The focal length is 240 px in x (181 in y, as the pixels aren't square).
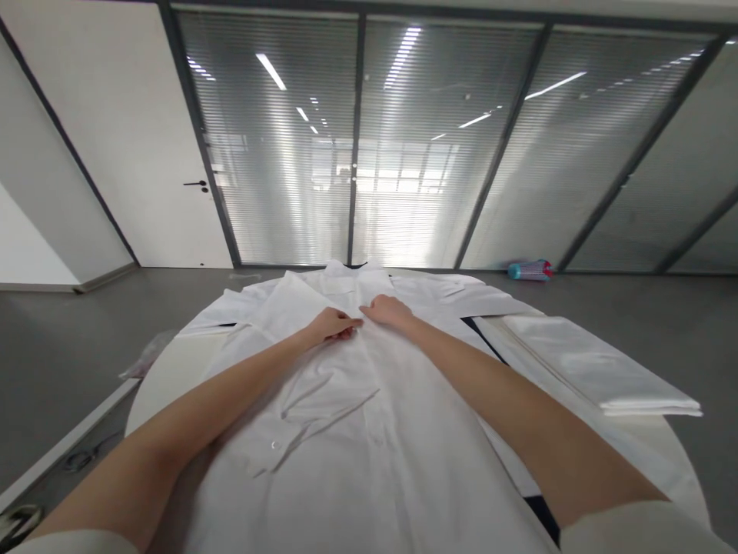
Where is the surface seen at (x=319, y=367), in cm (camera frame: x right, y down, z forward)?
(-8.1, 19.2, 38.6)

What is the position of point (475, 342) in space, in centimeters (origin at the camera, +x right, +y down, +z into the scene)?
(20.0, 16.7, 48.2)

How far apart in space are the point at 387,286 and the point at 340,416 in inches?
16.22

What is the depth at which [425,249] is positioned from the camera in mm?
3043

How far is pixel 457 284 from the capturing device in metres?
0.685

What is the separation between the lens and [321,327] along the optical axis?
411mm

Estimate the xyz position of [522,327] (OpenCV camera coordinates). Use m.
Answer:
(0.301, 0.132, 0.510)

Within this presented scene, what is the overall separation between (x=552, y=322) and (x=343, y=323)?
1.422 feet

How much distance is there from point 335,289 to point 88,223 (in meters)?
2.609

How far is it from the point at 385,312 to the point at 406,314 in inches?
1.76

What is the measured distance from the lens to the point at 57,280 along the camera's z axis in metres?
1.807

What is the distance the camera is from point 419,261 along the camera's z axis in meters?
2.804

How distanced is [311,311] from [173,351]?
26.5cm

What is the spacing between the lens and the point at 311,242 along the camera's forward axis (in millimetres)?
4707

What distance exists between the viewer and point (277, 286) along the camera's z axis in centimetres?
60.6

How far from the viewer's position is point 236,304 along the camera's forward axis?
1.791ft

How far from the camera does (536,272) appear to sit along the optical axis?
247.8cm
